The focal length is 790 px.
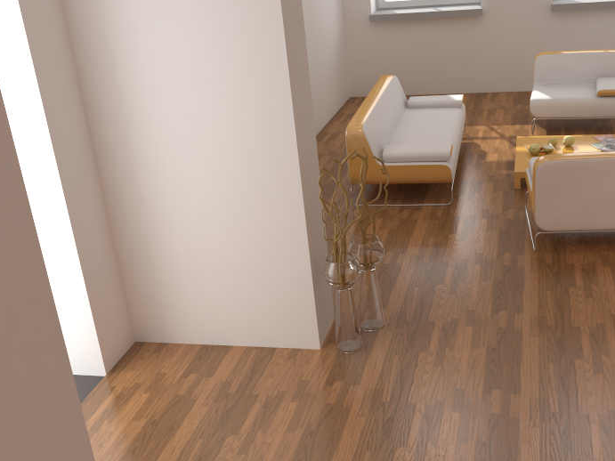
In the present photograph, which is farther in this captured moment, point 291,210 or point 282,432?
point 291,210

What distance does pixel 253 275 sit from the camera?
4288 mm

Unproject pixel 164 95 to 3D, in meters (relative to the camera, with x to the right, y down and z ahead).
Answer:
(-0.72, -0.68, 4.01)

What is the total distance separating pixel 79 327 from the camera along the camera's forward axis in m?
4.28

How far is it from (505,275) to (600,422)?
1.55m

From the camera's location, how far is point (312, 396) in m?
3.95

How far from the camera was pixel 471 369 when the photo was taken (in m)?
4.01

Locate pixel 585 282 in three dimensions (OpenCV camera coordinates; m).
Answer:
(1.70, 0.32, 4.74)

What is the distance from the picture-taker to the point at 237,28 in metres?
3.76

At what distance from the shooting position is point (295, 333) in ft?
14.3

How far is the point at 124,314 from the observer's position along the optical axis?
179 inches

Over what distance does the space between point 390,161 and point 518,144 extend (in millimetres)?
1457

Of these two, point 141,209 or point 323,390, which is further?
point 141,209

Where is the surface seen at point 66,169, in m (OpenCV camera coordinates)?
(-1.20, -0.30, 3.99)

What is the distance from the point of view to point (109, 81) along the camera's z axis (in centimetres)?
405

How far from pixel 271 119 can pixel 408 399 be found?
60.1 inches

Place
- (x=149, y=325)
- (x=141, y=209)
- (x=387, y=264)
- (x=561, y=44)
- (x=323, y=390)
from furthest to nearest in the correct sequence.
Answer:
(x=561, y=44), (x=387, y=264), (x=149, y=325), (x=141, y=209), (x=323, y=390)

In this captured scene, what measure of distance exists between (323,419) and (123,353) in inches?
54.3

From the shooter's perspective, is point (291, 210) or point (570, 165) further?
point (570, 165)

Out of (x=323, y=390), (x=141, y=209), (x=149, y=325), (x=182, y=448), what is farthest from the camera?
(x=149, y=325)

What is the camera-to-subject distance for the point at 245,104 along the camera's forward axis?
3908mm

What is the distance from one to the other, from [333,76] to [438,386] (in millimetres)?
5802

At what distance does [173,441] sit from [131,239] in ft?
3.93
